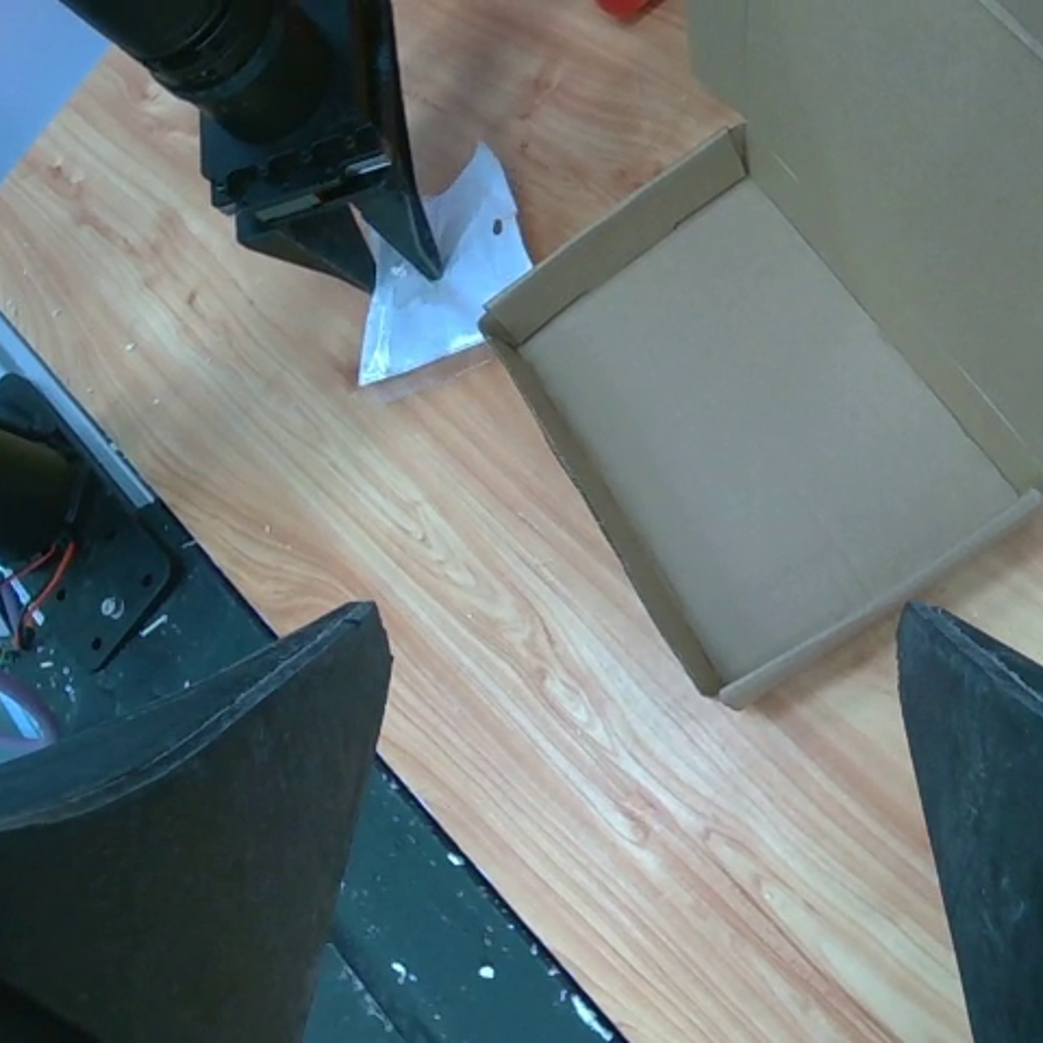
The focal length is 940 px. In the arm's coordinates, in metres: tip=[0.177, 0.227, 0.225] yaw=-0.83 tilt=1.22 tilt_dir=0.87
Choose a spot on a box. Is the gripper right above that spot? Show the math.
Box: at (870, 335)
Going straight down, the gripper lands at: (817, 742)
Gap right in the picture ~ 0.032 m
Gap up in the picture ~ 0.158 m
Picture right, in the arm's axes = (cos(yaw), sin(yaw)) = (cos(-0.83), sin(-0.83)) = (0.675, -0.738)
Picture up, in the arm's axes = (-sin(yaw), cos(yaw)) = (0.738, 0.675)
Move = gap right * picture right + gap up * picture up = 0.032 * (0.675, -0.738) + 0.158 * (0.738, 0.675) = (0.138, 0.083) m
Target = tip + move = (0.177, 0.227) + (0.138, 0.083) = (0.315, 0.310) m
Length of the move = sqrt(0.138**2 + 0.083**2) = 0.161 m
Lined up (within 0.02 m)? 0.161 >= 0.02, so no
